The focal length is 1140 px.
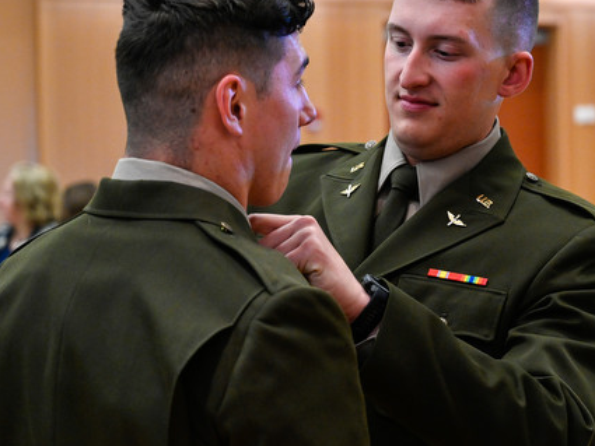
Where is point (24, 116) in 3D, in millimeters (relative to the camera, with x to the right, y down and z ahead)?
(-2248, -881, 9648)

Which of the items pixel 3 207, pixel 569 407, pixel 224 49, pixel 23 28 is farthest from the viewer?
pixel 23 28

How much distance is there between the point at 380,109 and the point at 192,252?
8.60 meters

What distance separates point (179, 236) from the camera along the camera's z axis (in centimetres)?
145

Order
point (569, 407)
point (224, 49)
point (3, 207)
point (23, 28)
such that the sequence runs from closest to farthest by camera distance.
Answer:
point (224, 49) → point (569, 407) → point (3, 207) → point (23, 28)

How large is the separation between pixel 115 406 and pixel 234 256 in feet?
0.75

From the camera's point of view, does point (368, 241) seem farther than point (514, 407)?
Yes

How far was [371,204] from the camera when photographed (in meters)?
2.12

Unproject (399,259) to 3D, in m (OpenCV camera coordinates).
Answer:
(0.18, 0.06, 2.01)

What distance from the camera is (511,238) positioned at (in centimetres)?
200

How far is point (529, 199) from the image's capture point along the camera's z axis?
2077 mm

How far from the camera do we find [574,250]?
1935mm

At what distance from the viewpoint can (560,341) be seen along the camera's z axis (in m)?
1.85

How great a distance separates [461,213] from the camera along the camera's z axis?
2048 mm

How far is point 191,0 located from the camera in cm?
148

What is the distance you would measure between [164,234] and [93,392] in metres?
0.22

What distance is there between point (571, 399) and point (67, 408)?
820 millimetres

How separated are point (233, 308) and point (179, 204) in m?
0.20

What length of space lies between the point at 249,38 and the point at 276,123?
0.12 m

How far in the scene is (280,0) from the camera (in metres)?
1.52

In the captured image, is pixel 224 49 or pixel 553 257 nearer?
pixel 224 49

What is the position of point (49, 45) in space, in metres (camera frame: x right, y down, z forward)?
(-2.03, -1.46, 9.57)

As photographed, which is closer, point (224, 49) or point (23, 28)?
point (224, 49)
